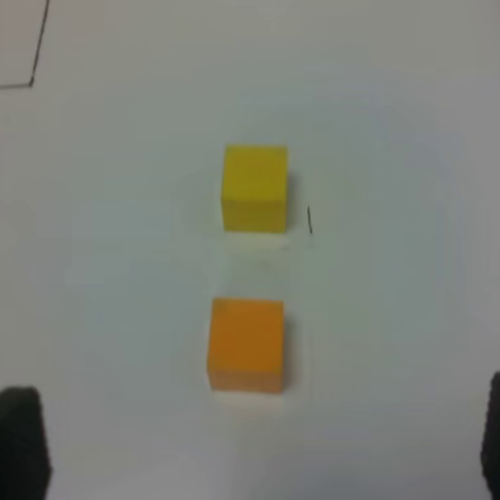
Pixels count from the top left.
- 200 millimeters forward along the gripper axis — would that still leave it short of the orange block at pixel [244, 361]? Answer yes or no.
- no
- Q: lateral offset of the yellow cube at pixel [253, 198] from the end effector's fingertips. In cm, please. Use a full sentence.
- The arm's lateral step to align the jaws with the yellow cube at pixel [253, 198] is 1.2 centimeters to the right.
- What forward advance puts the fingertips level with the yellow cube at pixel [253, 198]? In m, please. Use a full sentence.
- To be level with the yellow cube at pixel [253, 198], the gripper must still advance 0.221 meters.
